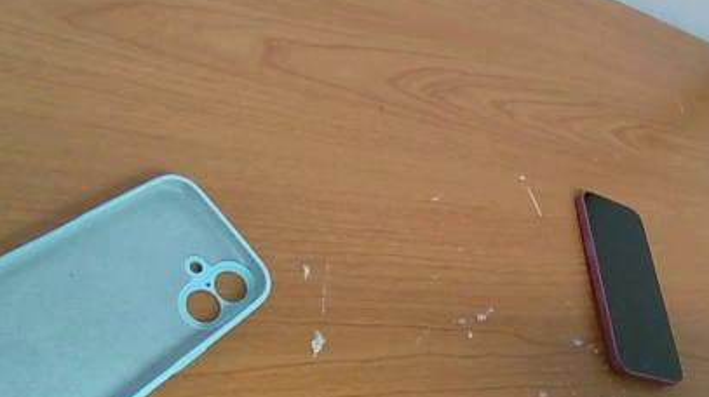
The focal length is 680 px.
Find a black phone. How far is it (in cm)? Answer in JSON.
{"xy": [638, 338], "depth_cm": 47.4}
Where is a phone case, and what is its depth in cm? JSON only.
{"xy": [0, 371], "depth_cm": 25.0}
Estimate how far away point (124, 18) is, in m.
0.354
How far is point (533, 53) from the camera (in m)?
0.583
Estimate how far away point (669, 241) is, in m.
0.574
